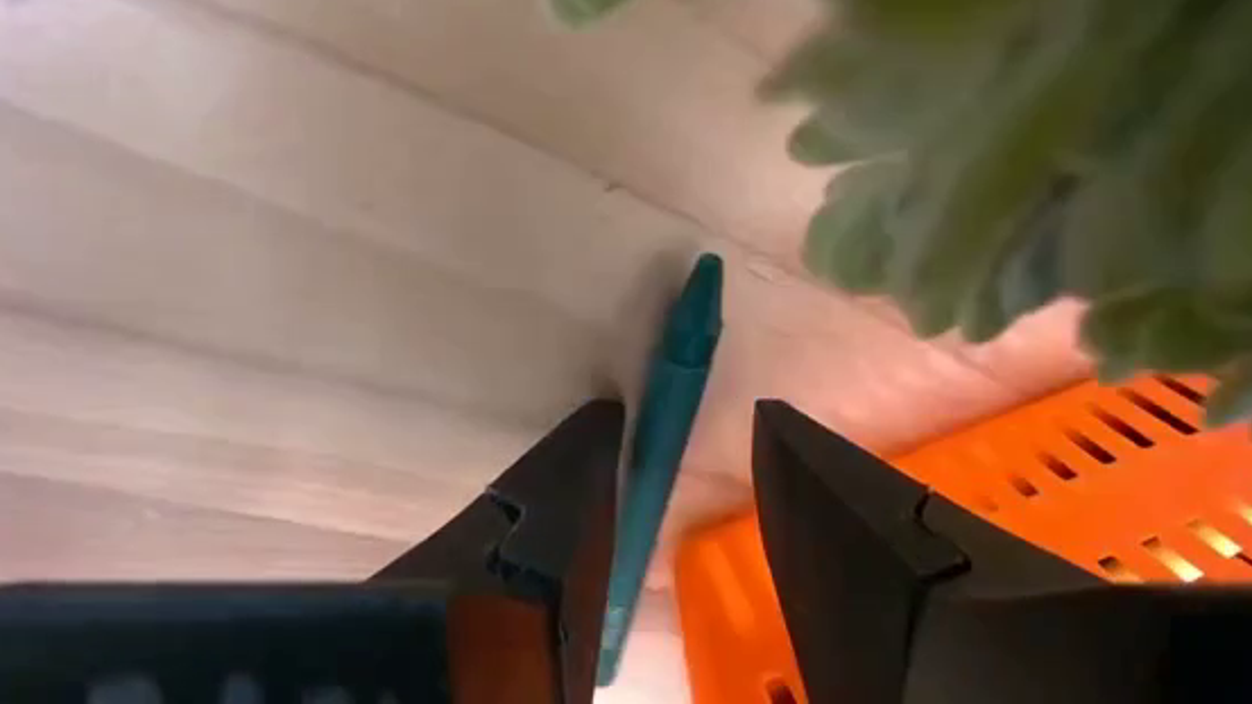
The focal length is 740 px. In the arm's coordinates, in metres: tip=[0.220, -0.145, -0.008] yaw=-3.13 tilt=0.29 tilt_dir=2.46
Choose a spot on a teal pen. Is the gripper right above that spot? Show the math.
Teal pen: pixel (662, 433)
Where the gripper would land: (693, 424)
Error right in the image ≈ -0.005 m
Error up in the image ≈ 0.001 m
Image right, in the arm's axes = (cos(yaw), sin(yaw)) = (cos(-3.13), sin(-3.13)) = (-1.000, -0.012)
Image up, in the arm's axes = (-sin(yaw), cos(yaw)) = (0.012, -1.000)
Move = error right * image right + error up * image up = -0.005 * (-1.000, -0.012) + 0.001 * (0.012, -1.000) = (0.005, -0.001) m
Goal = tip + move = (0.220, -0.145) + (0.005, -0.001) = (0.225, -0.146) m
Distance to move = sqrt(0.005^2 + (-0.001)^2) = 0.005 m
Lined up (within 0.02 m)? 0.005 < 0.02, so yes
